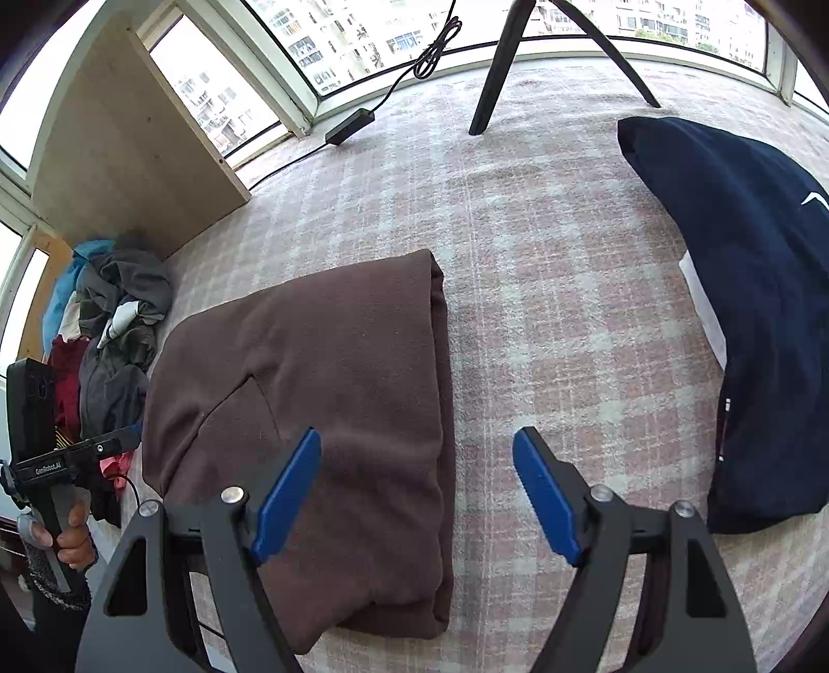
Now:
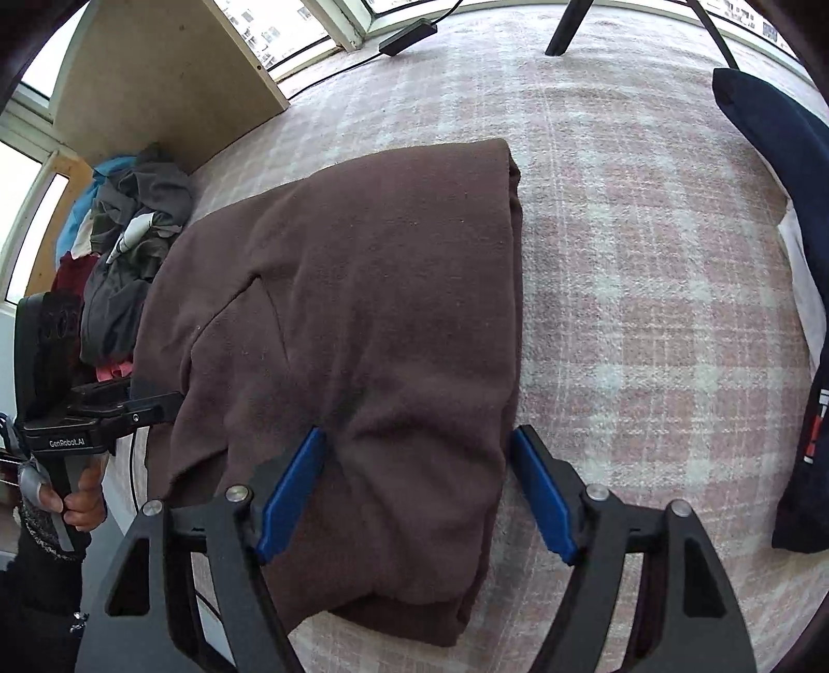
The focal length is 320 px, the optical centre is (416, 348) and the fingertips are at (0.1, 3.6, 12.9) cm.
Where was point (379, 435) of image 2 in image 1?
[351, 485]
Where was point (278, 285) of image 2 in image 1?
[265, 380]
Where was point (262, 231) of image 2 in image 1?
[248, 334]
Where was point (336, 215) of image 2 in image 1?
[307, 324]
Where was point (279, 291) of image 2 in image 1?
[267, 385]
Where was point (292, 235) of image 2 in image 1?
[274, 340]
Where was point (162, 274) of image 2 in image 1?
[160, 364]
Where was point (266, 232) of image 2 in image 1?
[250, 335]
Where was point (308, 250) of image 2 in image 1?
[287, 353]
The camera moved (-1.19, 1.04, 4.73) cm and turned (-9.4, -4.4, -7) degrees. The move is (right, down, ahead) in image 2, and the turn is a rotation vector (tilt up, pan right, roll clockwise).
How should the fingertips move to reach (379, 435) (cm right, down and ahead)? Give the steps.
In image 1: (351, 485)
Lens distortion: too large to triangulate
Depth ≈ 10.6 cm
Right of the camera = (x - centre x) × depth / focal length = (379 - 416) × 10.6 / 320 = -1.2 cm
Down from the camera = (y - centre y) × depth / focal length = (435 - 348) × 10.6 / 320 = 2.9 cm
From the fingertips = (right, down, depth) - fingertips = (-1.2, 2.9, 10.6) - (0.1, 3.6, 12.9) = (-1.3, -0.7, -2.3) cm
Between the fingers? maybe
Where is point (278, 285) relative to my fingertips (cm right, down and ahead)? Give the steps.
In image 1: (265, 380)
Lens distortion: too large to triangulate
Depth ≈ 13.8 cm
Right of the camera ≈ -6.4 cm
Down from the camera ≈ -2.9 cm
From the fingertips = (right, down, depth) - fingertips = (-6.4, -2.9, 13.8) - (0.1, 3.6, 12.9) = (-6.5, -6.5, 0.9) cm
Between the fingers? no
